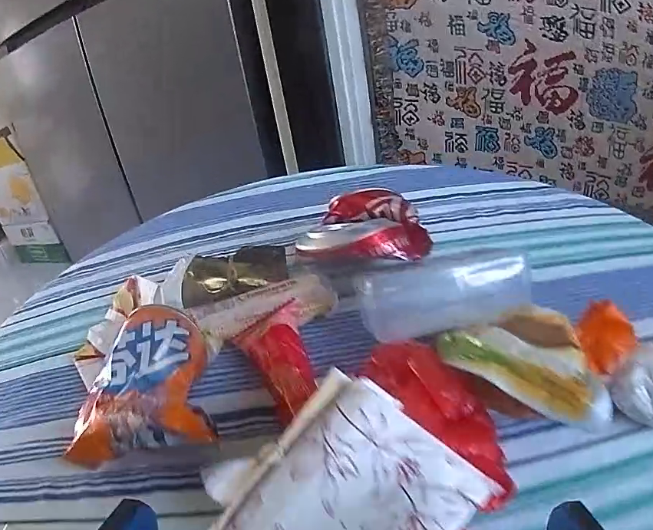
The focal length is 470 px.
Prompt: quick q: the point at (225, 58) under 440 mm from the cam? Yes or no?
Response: No

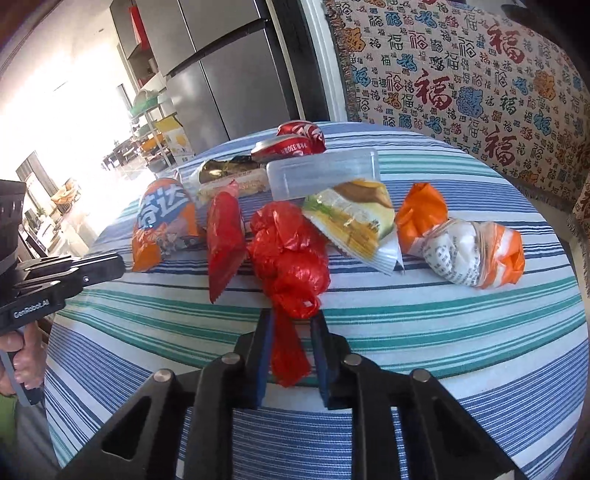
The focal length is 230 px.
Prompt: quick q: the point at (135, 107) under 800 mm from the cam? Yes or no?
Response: No

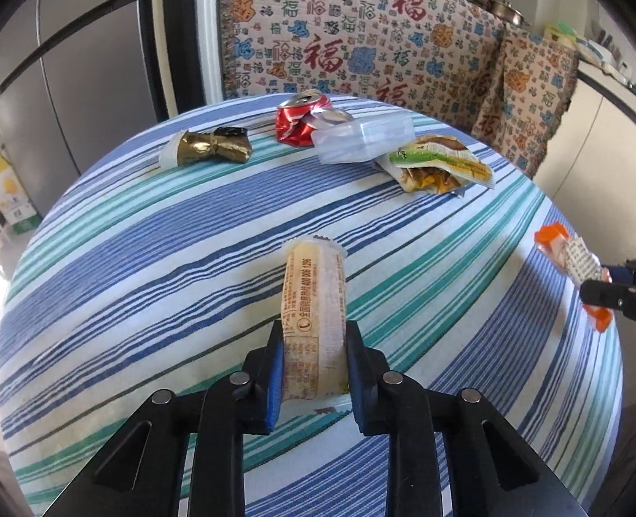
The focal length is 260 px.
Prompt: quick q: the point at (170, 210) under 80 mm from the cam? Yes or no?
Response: No

